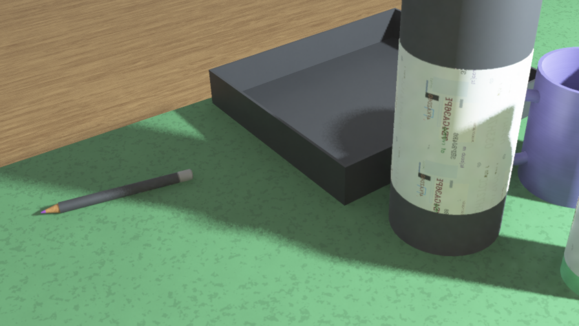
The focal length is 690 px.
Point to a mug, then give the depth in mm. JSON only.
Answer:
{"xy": [552, 130], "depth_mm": 532}

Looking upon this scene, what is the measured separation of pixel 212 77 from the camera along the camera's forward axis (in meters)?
0.694

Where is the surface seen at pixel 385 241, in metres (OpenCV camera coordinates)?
(0.074, 0.061, 0.530)

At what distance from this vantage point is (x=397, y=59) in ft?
2.559

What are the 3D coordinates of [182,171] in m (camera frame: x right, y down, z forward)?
(-0.094, 0.008, 0.600)

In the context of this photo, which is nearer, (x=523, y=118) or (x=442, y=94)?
(x=442, y=94)

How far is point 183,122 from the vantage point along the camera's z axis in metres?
0.687

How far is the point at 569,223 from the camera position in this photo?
0.540m

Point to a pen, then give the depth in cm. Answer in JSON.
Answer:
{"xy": [120, 192], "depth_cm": 58.2}

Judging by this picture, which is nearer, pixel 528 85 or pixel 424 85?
pixel 424 85

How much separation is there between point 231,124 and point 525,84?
0.312 m

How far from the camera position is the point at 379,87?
2.383 ft

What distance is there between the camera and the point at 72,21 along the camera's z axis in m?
2.796

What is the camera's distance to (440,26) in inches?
16.46

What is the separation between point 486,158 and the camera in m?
0.466

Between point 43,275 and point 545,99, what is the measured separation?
40.4 cm

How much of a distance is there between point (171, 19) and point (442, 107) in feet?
8.080

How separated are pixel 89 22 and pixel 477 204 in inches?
100.36

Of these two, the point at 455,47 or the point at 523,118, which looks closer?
the point at 455,47
